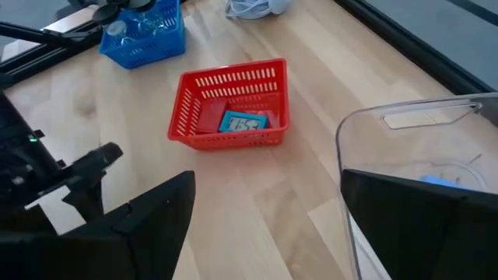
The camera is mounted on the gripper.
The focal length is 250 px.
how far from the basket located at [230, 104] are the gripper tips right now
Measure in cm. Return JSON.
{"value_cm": 29.2}

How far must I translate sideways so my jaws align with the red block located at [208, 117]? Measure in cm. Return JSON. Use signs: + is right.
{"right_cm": -7.0}

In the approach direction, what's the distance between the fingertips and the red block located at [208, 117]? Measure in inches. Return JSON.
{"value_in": 10.5}

